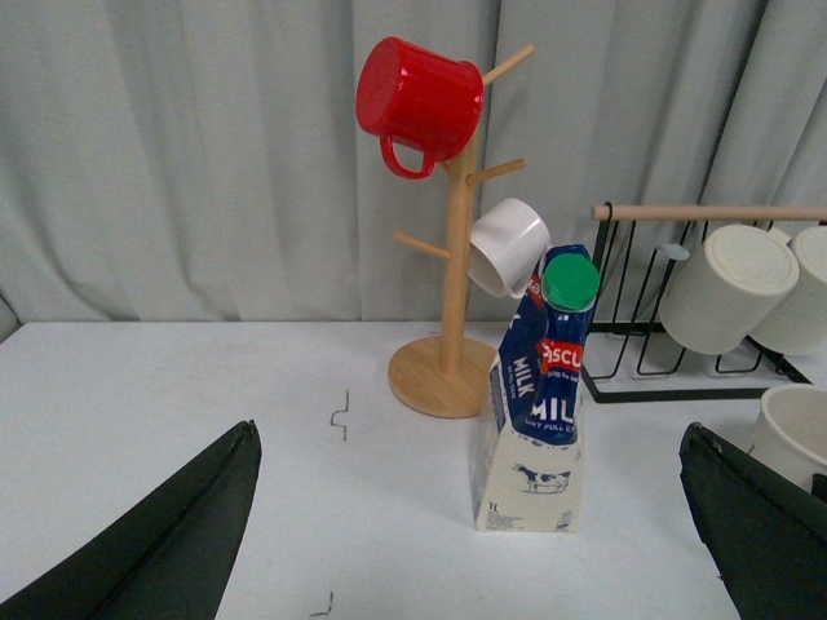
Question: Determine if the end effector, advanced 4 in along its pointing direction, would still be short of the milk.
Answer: Yep.

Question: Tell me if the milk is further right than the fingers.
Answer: Yep.

